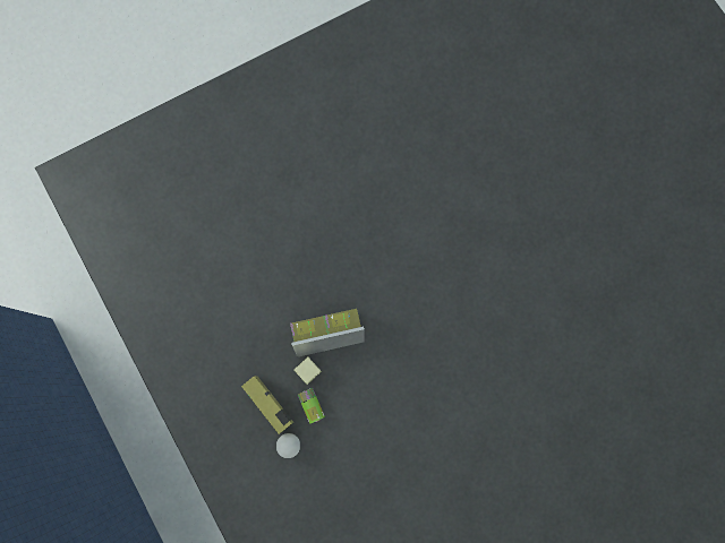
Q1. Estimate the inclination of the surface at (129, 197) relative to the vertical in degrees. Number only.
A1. 90

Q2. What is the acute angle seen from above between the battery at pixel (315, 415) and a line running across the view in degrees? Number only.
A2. 66

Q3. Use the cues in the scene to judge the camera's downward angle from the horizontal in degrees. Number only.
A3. 79

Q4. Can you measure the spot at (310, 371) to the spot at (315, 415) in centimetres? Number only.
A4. 7

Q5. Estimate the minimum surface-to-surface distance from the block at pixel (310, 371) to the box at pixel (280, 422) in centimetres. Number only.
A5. 5

